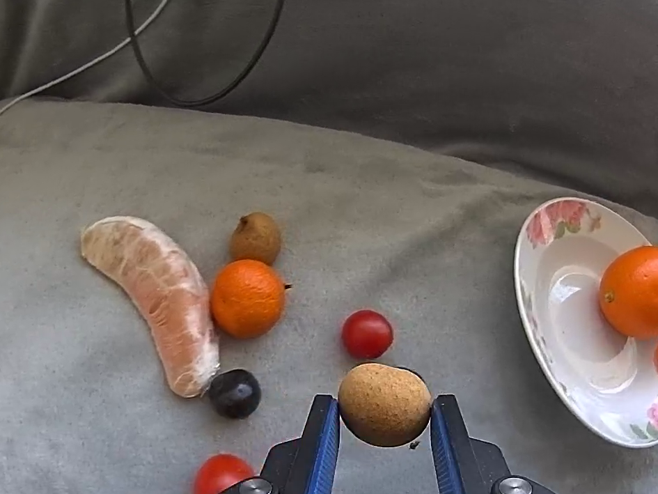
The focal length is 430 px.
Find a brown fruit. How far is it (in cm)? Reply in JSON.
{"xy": [255, 238], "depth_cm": 20.7}
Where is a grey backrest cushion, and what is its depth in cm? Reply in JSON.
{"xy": [461, 18], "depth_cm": 22.3}
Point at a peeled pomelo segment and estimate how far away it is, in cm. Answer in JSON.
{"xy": [136, 253], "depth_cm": 18.6}
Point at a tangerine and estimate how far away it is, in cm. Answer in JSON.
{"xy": [646, 288], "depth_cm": 23.7}
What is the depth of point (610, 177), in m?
0.345
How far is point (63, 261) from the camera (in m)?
0.185
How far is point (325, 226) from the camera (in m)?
0.246
